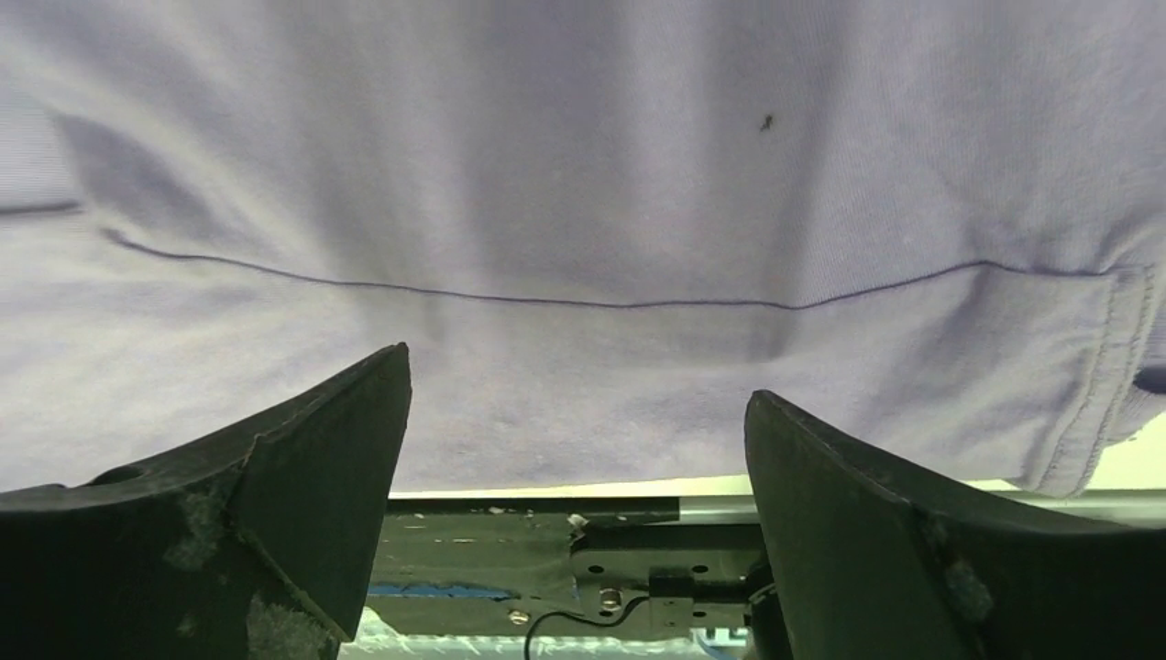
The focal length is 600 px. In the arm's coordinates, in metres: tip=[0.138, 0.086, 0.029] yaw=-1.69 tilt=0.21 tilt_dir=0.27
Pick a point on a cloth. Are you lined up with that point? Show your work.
Cloth: pixel (666, 205)
Spot straight below the gripper: (582, 340)
Error right in the picture ≈ 0.020 m
Error up in the picture ≈ 0.044 m
Picture right, in the arm's axes = (cos(yaw), sin(yaw)) = (cos(-1.69), sin(-1.69)) = (-0.119, -0.993)
Picture up, in the arm's axes = (-sin(yaw), cos(yaw)) = (0.993, -0.119)
Move = error right · picture right + error up · picture up = 0.020 · (-0.119, -0.993) + 0.044 · (0.993, -0.119) = (0.041, -0.025) m
Goal = tip + move = (0.138, 0.086) + (0.041, -0.025) = (0.179, 0.061) m
Length of the move = √(0.041² + (-0.025)²) = 0.048 m
Lined up (within 0.02 m)? 0.048 ≥ 0.02, so no
